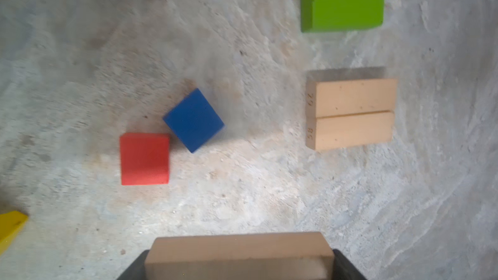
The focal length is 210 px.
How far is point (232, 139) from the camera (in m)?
0.164
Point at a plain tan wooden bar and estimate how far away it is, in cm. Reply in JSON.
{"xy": [237, 278], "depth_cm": 8.3}
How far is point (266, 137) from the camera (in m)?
0.171
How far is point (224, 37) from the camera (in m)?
0.148
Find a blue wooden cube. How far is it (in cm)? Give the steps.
Pixel: (193, 120)
Endpoints: (179, 103), (210, 139)
Size in the image = sqrt((210 - 179)^2 + (139 - 103)^2) = 48 px
Actual size ≈ 3.0 cm
Depth = focal length * actual size / size in the image = 210 * 3.0 / 48 = 13.1 cm
